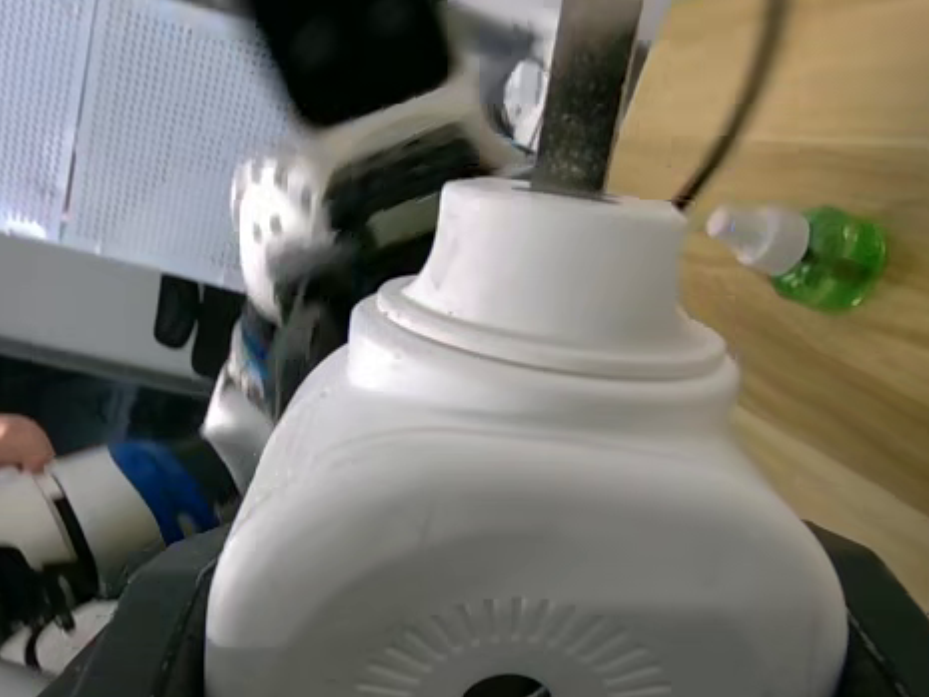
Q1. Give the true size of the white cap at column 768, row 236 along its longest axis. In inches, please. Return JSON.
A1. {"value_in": 1.6}

